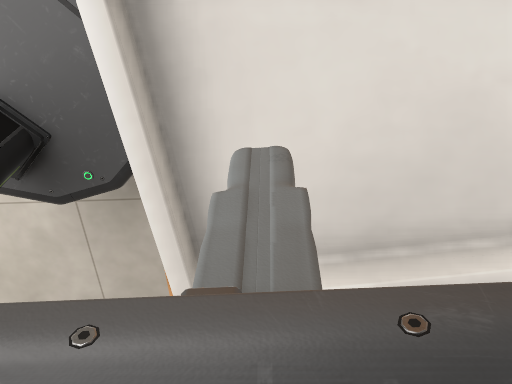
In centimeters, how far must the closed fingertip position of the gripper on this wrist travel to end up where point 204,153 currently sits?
17.1

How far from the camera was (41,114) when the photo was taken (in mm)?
859

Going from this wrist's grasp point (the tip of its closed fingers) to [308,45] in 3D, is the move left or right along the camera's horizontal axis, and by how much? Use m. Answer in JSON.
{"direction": "right", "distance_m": 0.030}

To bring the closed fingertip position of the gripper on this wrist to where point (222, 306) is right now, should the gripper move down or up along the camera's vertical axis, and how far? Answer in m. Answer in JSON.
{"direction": "down", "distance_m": 0.026}

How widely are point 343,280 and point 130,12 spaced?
0.24 meters

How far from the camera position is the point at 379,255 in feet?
1.21

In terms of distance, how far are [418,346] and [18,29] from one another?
88.4 cm

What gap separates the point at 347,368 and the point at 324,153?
0.887 feet

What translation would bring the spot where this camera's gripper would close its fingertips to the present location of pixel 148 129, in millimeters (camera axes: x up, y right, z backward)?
(33, -70, -130)

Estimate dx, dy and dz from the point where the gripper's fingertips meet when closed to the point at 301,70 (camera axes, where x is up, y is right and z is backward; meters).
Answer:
(0.071, 0.027, -0.133)

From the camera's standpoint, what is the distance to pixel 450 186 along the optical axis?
33.7 cm

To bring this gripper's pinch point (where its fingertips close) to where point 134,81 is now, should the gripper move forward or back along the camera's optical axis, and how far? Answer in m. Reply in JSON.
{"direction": "forward", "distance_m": 0.115}

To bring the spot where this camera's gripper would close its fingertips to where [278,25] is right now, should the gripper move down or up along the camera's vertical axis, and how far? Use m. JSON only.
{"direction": "up", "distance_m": 0.095}

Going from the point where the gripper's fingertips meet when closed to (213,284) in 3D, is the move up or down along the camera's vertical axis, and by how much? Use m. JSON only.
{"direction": "down", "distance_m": 0.027}

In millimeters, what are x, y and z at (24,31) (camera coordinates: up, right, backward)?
(271, -391, -784)

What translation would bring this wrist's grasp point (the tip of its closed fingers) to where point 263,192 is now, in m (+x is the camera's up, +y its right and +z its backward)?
(-0.007, 0.000, 0.032)

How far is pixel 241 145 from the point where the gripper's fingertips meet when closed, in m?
0.16

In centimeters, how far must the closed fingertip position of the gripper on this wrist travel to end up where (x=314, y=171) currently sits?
17.5

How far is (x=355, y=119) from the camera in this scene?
0.31 m

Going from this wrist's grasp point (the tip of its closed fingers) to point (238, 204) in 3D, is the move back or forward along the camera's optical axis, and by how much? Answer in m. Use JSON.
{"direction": "back", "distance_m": 0.038}
